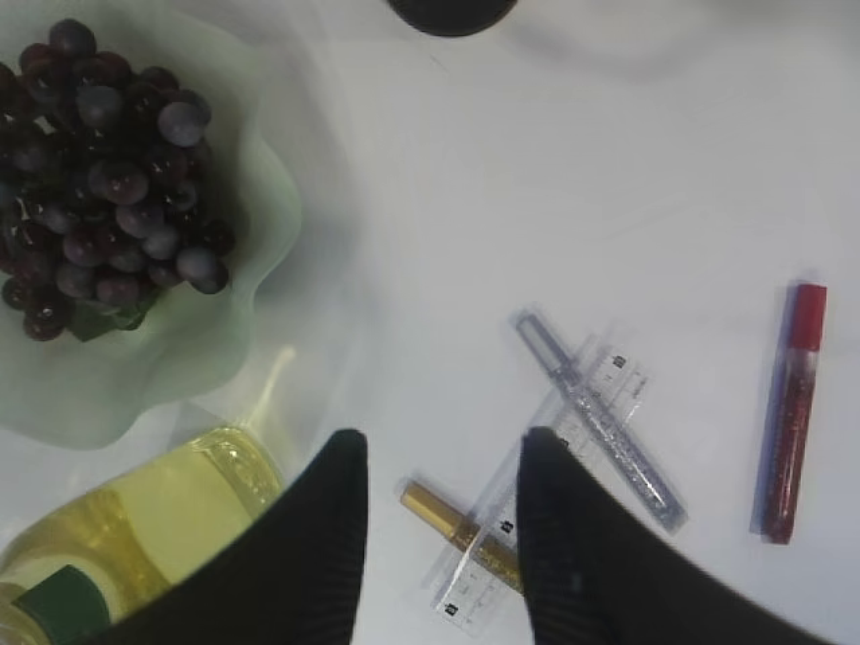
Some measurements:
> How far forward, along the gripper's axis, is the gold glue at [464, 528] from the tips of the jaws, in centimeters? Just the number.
17.3
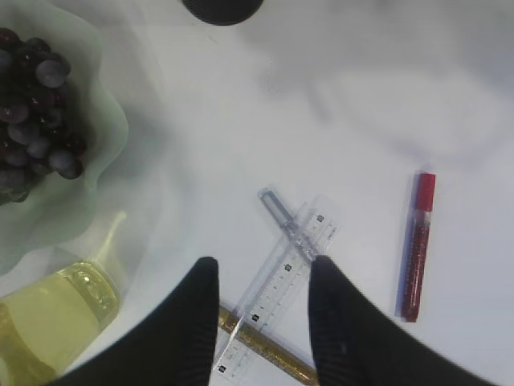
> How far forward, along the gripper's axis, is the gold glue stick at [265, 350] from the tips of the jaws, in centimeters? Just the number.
16.1
